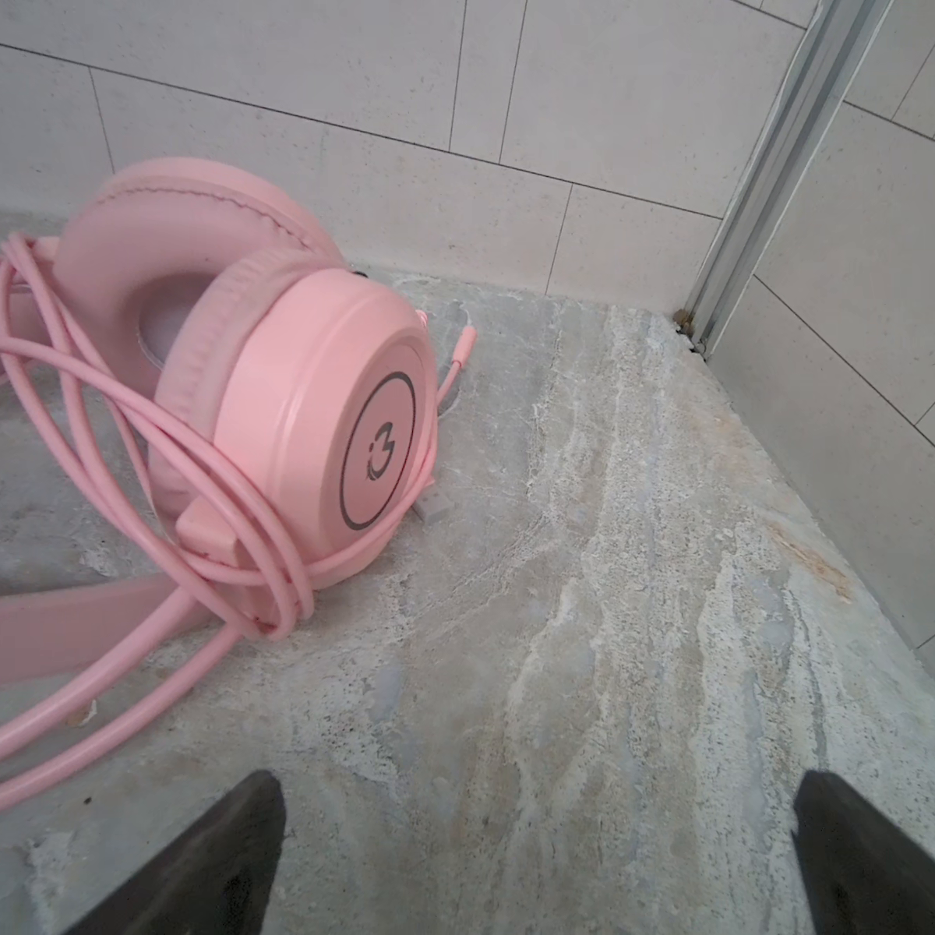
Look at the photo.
Question: Is the pink headset left or right of the robot hand?
Answer: left

Question: How far must the end effector move forward until its tips are level with the pink headset? Give it in inches.
Answer: 2.8 inches

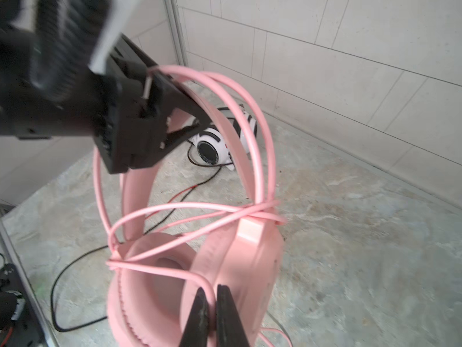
Question: Is the pink headset seen at x=237, y=259 left or right of the robot hand?
Answer: right

Question: How far must the end effector move forward until its tips are level with the pink headset seen at x=237, y=259? Give it in inches.
Answer: 0.8 inches

